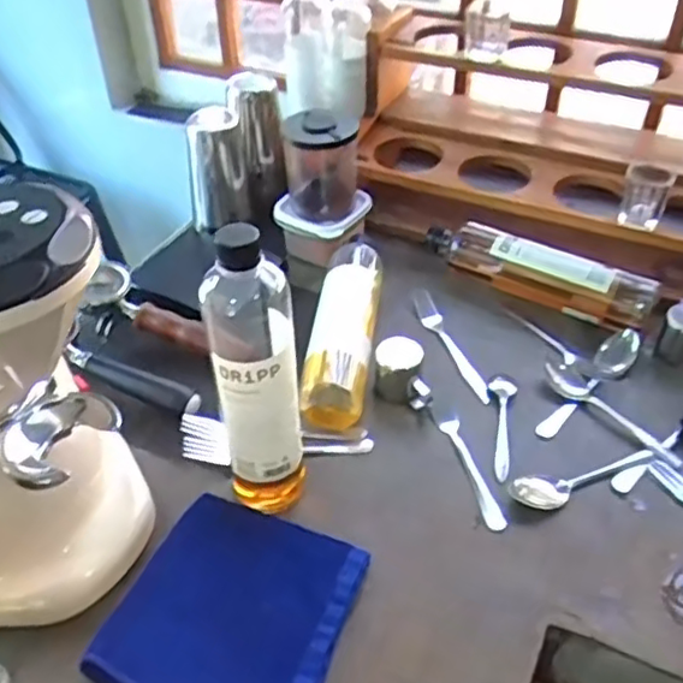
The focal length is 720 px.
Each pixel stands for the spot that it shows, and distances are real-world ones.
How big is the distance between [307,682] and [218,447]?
0.772ft

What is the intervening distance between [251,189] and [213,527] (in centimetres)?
49.1

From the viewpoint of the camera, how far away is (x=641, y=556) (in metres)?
0.620

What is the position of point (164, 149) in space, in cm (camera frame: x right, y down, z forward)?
(-31.8, -34.4, 129.6)

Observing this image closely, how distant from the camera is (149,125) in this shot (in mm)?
1276

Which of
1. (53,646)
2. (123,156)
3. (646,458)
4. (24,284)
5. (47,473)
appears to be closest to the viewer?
(24,284)

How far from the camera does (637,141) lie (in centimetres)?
95.9

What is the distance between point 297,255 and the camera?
946 millimetres

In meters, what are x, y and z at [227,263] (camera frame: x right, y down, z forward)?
(-0.076, -0.052, 0.485)

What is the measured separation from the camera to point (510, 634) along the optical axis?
1.866ft

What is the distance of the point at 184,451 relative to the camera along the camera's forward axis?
2.240 feet

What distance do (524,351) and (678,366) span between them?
16.2 cm

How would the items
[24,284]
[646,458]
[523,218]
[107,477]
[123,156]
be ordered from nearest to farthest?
[24,284], [107,477], [646,458], [523,218], [123,156]

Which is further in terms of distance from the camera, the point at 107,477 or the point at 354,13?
the point at 354,13

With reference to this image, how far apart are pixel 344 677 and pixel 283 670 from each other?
47 millimetres

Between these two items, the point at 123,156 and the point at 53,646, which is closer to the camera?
the point at 53,646

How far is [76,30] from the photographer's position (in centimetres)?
122.3

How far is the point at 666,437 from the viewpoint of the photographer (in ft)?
2.323

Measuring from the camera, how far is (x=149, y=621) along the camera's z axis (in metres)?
0.552

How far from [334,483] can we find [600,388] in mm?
302

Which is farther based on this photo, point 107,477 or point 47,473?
point 107,477

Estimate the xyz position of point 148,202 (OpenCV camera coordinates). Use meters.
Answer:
(-0.378, -0.272, 1.417)

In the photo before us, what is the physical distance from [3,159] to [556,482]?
1.253m
